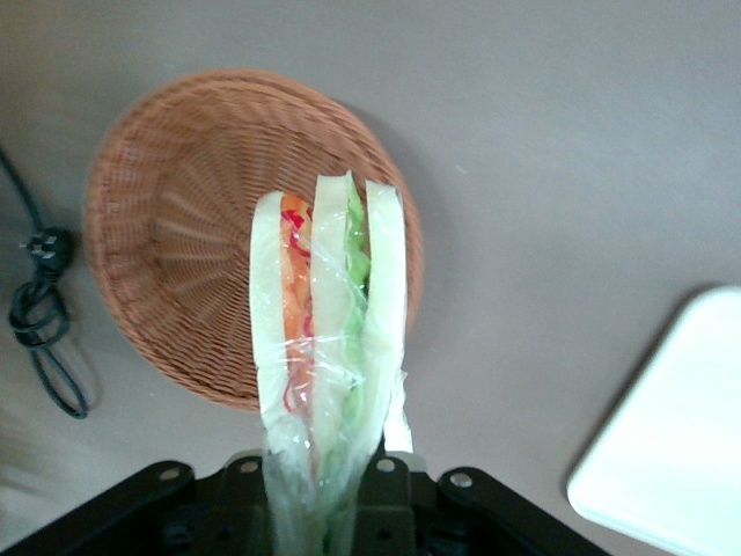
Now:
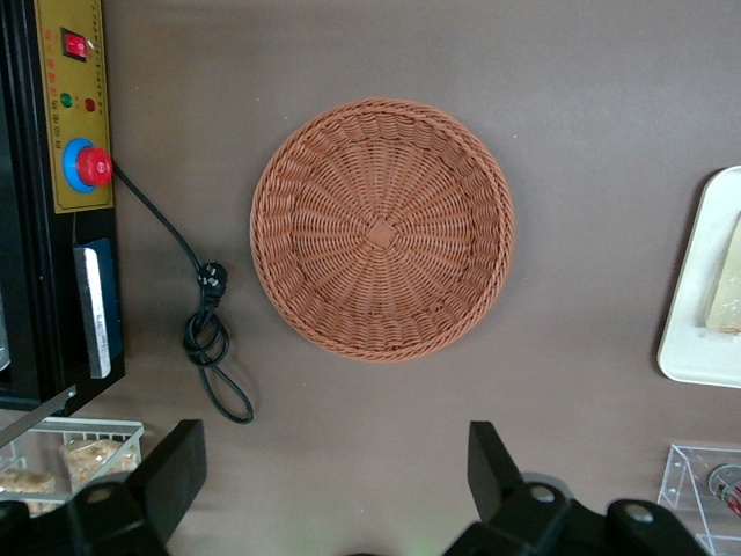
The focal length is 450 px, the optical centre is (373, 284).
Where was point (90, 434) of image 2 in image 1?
out of view
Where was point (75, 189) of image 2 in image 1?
out of view
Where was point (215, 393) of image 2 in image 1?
[50, 375]
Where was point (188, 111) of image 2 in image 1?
[39, 19]
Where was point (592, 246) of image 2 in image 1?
[526, 333]
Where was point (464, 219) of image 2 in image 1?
hidden
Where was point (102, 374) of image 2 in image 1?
out of view
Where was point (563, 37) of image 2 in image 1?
[559, 49]
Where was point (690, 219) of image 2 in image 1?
[659, 335]
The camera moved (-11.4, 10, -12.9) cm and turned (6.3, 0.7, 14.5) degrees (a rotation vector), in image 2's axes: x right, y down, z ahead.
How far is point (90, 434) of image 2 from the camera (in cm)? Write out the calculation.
Same point in image 1: out of view, so can't triangulate
Estimated depth ≈ 64.0 cm
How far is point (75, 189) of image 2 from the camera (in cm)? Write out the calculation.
Same point in image 1: out of view, so can't triangulate
Estimated depth ≈ 47.5 cm
